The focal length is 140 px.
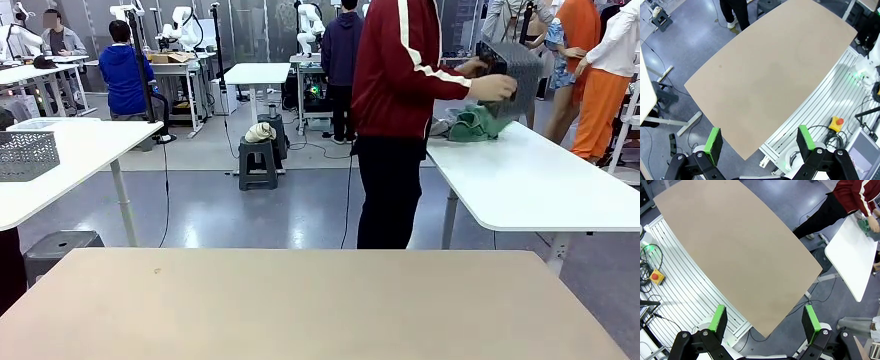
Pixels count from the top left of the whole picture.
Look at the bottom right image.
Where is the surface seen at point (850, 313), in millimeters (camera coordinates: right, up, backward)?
(1654, -736, -2030)

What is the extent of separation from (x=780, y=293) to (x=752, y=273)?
0.19 meters

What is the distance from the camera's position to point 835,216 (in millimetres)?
1075

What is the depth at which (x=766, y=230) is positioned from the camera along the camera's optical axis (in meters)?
0.82

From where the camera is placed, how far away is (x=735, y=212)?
0.79 m

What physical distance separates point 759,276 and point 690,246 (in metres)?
0.42

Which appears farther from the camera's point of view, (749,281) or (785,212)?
(785,212)

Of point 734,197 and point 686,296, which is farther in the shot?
point 734,197

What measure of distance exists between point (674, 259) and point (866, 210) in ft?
4.80

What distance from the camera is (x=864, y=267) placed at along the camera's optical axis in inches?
42.35

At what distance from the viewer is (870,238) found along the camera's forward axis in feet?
4.12

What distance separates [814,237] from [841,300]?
3.844 feet

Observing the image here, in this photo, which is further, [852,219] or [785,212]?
[785,212]

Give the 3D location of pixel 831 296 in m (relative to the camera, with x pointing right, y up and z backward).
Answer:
(1.127, -0.373, -1.957)

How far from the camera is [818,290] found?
191.0 centimetres

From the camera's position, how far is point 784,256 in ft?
2.69

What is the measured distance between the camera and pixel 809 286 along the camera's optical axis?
2.718ft
